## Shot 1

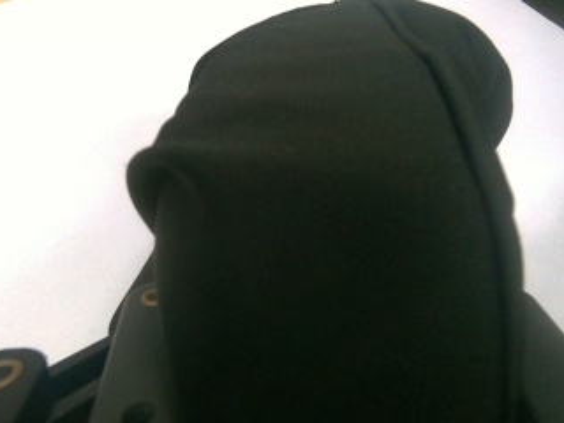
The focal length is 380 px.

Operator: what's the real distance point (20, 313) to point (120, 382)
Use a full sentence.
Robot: Point (20, 313) and point (120, 382) sit about 109 mm from each other.
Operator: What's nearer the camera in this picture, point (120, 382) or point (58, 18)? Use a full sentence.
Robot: Depth-wise, of point (120, 382) and point (58, 18), the nearer is point (120, 382).
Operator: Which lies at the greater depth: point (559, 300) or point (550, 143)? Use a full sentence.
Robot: Between point (559, 300) and point (550, 143), the more distant from the lens is point (550, 143).
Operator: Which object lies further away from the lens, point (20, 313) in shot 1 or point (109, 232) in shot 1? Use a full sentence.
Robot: Of point (20, 313) in shot 1 and point (109, 232) in shot 1, the one with the larger depth is point (109, 232) in shot 1.
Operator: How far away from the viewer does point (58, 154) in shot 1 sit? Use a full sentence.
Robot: Relative to the camera, point (58, 154) in shot 1 sits at a depth of 174 mm.
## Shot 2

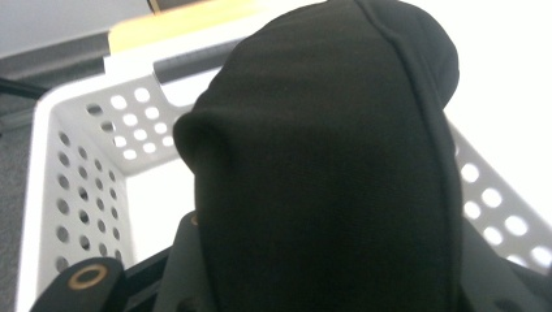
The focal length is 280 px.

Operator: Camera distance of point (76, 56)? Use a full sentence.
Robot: Point (76, 56) appears at a camera distance of 1225 mm.
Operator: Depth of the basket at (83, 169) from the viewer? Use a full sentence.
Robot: The basket at (83, 169) is at a depth of 170 mm.
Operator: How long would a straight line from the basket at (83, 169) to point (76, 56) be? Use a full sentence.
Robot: The Euclidean distance from the basket at (83, 169) to point (76, 56) measures 1374 mm.
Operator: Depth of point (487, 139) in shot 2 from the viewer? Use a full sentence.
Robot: Point (487, 139) in shot 2 has a depth from the camera of 238 mm.
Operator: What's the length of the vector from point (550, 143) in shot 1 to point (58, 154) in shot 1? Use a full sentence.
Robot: Point (550, 143) in shot 1 and point (58, 154) in shot 1 are 288 mm apart.
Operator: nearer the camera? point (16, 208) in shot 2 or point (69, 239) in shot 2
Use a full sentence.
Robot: When point (16, 208) in shot 2 and point (69, 239) in shot 2 are compared by distance to the camera, the closer is point (69, 239) in shot 2.
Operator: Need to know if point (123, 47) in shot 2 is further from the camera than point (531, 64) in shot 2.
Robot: yes
